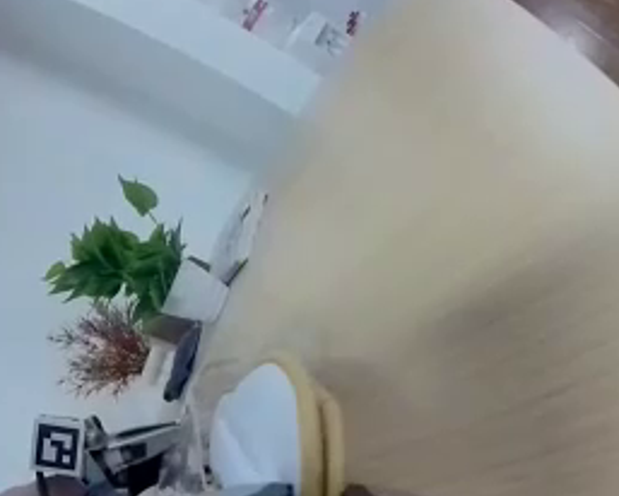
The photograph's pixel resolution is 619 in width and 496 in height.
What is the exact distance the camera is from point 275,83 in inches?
59.61

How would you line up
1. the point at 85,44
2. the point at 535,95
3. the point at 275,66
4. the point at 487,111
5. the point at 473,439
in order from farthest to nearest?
the point at 275,66 → the point at 85,44 → the point at 487,111 → the point at 535,95 → the point at 473,439

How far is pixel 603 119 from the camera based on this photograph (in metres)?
0.13

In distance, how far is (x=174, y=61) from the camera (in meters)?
1.32

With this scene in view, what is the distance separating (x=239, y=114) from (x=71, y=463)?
4.506ft

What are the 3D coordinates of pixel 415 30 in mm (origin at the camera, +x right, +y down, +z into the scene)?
(127, -272, 416)

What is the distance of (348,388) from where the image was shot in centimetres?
20.4

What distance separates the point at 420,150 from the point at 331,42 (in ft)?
6.60

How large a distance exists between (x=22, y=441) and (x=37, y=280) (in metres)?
0.42

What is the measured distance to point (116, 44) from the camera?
1270 millimetres

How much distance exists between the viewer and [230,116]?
1.47 meters

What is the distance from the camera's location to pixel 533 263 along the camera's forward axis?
0.437 feet

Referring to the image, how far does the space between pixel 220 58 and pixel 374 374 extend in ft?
5.02

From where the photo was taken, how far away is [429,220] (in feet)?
0.70

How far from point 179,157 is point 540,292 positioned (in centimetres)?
142.7

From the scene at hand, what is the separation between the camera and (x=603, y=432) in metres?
0.08

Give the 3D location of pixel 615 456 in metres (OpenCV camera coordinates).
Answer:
(0.086, 0.055, 0.072)

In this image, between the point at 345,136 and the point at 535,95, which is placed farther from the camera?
the point at 345,136

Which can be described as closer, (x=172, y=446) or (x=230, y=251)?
(x=172, y=446)

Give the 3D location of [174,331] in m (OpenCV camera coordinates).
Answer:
(-0.319, 0.189, 0.810)

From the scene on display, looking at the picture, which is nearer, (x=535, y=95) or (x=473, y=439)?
(x=473, y=439)

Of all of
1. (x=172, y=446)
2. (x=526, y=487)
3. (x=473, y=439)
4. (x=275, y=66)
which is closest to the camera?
(x=526, y=487)

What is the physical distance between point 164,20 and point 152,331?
1.29 m
